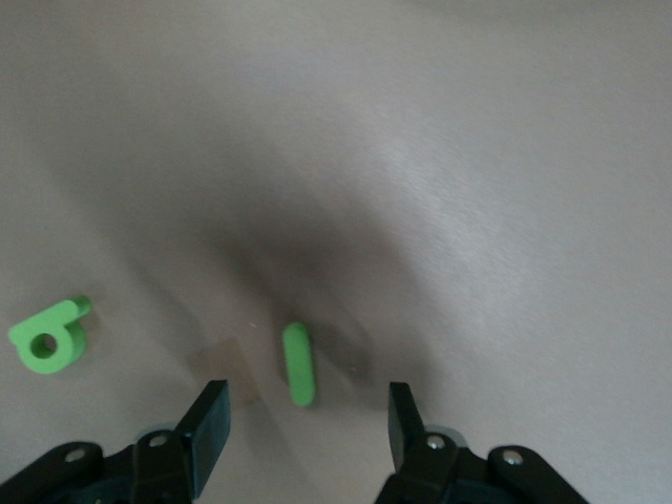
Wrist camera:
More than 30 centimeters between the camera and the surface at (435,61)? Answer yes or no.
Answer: no
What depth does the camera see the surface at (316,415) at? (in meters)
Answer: 0.169 meters
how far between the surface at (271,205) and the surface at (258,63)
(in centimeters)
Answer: 5.5 centimeters
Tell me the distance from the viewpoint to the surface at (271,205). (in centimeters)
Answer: 16.1 centimeters
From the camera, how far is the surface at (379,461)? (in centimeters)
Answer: 17.0 centimeters
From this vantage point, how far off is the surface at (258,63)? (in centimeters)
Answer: 15.6 centimeters
